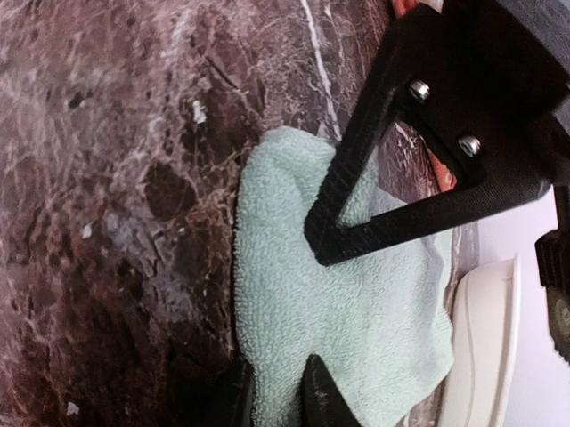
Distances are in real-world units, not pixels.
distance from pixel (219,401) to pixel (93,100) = 9 centimetres.
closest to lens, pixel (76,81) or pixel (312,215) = Pixel (76,81).
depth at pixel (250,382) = 8 centimetres.
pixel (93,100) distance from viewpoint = 7 centimetres.
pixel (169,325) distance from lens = 8 centimetres.
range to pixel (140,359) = 7 centimetres.
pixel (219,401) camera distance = 7 centimetres.
